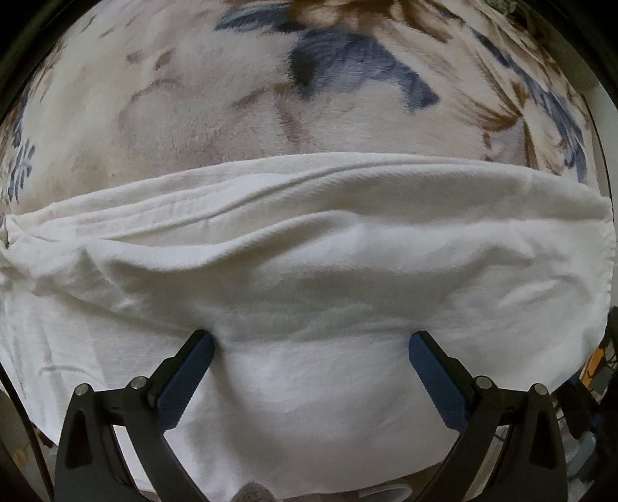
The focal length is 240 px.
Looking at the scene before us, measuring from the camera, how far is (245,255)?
0.288 feet

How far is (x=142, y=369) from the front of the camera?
0.090 metres

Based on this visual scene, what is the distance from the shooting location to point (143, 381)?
61 millimetres

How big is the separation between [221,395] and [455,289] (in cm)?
12.5

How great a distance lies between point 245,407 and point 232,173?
109 millimetres

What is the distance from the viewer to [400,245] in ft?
0.293

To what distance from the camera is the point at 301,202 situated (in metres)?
0.088

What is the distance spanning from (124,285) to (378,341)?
12.3 cm

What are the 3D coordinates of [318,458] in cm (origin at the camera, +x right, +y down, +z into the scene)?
(0.4, 11.2, 9.9)

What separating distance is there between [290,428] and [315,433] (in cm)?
1.4

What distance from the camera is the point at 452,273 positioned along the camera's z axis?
9.2 cm

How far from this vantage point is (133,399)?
0.167 ft

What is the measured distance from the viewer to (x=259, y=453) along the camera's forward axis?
0.096 meters

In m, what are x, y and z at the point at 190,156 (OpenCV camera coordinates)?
(-0.058, -0.050, 0.095)

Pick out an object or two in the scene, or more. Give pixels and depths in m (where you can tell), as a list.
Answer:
- white pants (309,247): 0.089 m
- floral blanket (216,89)
